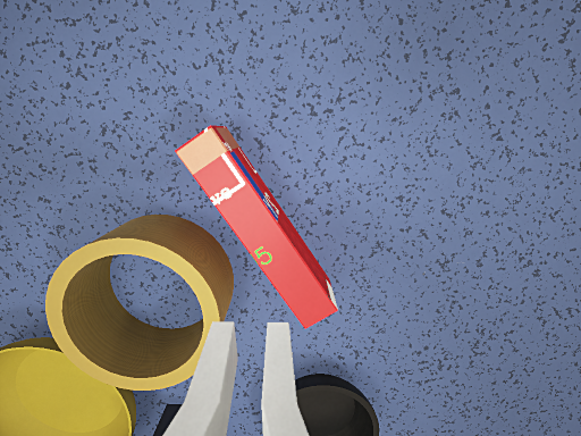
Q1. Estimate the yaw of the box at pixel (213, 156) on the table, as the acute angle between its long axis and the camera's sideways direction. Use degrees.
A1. 57

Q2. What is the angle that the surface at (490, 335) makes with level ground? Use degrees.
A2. 0

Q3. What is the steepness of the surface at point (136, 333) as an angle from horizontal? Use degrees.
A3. 90

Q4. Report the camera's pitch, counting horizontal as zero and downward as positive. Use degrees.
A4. 75

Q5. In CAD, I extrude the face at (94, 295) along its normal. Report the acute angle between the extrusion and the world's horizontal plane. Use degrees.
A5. 0

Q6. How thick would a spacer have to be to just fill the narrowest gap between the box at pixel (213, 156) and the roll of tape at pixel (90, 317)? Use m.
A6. 0.026

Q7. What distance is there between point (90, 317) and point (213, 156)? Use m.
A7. 0.129

